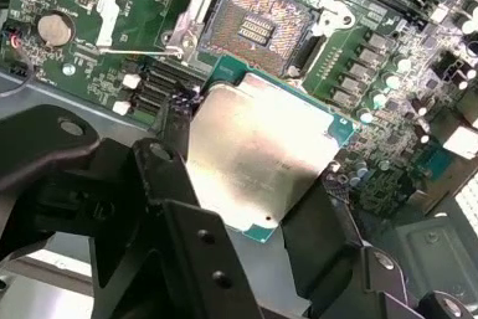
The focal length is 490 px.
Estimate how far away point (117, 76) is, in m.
0.320
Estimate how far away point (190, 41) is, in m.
0.300
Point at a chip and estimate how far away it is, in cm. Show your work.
Pixel: (257, 25)
Opposite edges: (215, 10), (300, 47)
Size in pixels = √((300 - 215)² + (47 - 10)²) = 93 px
Physical size ≈ 5.6 cm
Distance from the camera = focal length · physical size / size in pixels = 490 · 5.6 / 93 = 29.5 cm
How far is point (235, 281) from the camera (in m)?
0.080
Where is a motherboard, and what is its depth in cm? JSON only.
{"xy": [384, 4], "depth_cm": 28.7}
